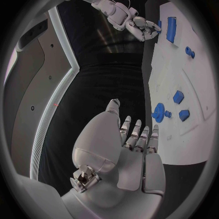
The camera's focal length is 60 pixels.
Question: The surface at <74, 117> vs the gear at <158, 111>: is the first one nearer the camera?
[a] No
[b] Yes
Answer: [a]

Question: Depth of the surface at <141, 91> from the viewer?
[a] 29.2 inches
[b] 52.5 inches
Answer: [a]

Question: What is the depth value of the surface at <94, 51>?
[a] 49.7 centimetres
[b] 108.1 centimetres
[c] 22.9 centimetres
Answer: [b]

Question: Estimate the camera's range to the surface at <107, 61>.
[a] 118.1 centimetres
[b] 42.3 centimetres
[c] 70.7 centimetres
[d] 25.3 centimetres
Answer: [a]

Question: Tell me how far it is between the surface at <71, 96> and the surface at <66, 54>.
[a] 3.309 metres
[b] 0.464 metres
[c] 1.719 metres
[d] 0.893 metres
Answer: [d]

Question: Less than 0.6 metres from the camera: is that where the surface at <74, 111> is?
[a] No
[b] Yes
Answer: [a]

